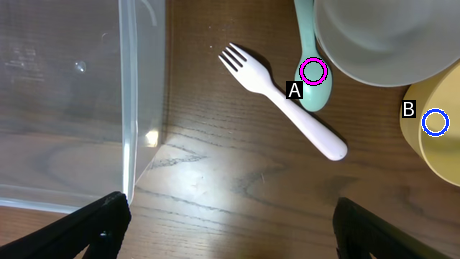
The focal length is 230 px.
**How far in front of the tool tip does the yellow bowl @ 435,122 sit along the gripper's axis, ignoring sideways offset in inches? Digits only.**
5.2

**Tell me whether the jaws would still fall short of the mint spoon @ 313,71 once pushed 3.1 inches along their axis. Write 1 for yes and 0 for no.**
1

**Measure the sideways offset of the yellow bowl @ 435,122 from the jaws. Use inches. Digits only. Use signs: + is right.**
7.8

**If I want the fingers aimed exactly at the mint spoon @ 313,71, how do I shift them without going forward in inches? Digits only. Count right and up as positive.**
[3.0, 1.2]

